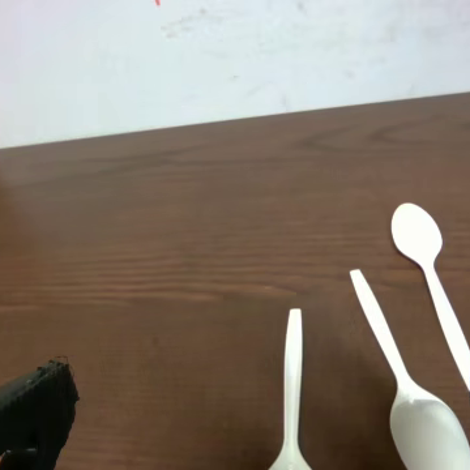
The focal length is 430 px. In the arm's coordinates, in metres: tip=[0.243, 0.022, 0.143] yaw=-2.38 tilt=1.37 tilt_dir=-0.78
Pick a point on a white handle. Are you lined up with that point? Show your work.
White handle: pixel (454, 337)
Spot straight below the gripper: below the picture
Gap right in the picture: about 0.102 m
Gap up in the picture: about 0.123 m
Picture right, in the arm's axes = (cos(yaw), sin(yaw)) = (cos(-2.38), sin(-2.38)) = (-0.724, -0.690)
Picture up, in the arm's axes = (-sin(yaw), cos(yaw)) = (0.690, -0.724)
Move = gap right * picture right + gap up * picture up = 0.102 * (-0.724, -0.690) + 0.123 * (0.690, -0.724) = (0.011, -0.159) m
Goal = tip + move = (0.243, 0.022) + (0.011, -0.159) = (0.254, -0.137) m
Length of the move = sqrt(0.011^2 + (-0.159)^2) = 0.159 m
Lined up (within 0.02 m)? 0.159 >= 0.02, so no
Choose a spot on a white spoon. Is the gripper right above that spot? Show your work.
White spoon: pixel (417, 236)
Spot straight below the gripper: below the picture
Gap right in the picture: about 0.104 m
Gap up in the picture: about 0.220 m
Picture right, in the arm's axes = (cos(yaw), sin(yaw)) = (cos(-2.38), sin(-2.38)) = (-0.724, -0.690)
Picture up, in the arm's axes = (-sin(yaw), cos(yaw)) = (0.690, -0.724)
Move = gap right * picture right + gap up * picture up = 0.104 * (-0.724, -0.690) + 0.220 * (0.690, -0.724) = (0.077, -0.231) m
Goal = tip + move = (0.243, 0.022) + (0.077, -0.231) = (0.320, -0.209) m
Length of the move = sqrt(0.077^2 + (-0.231)^2) = 0.243 m
Lined up (within 0.02 m)? 0.243 >= 0.02, so no
